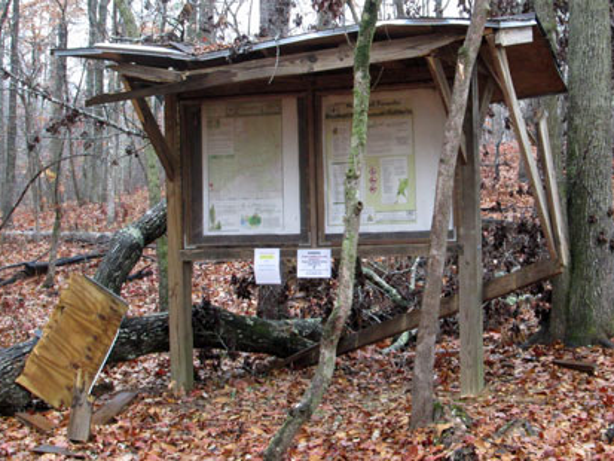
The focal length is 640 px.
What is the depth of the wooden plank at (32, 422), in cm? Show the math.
Edge pixels: (16, 412), (51, 432)
Real size: about 35.8 cm
Size in pixels = sqrt((51 - 16)^2 + (432 - 412)^2) = 40 px
Depth = focal length * real size / size in pixels = 640 * 35.8 / 40 = 572.8 cm
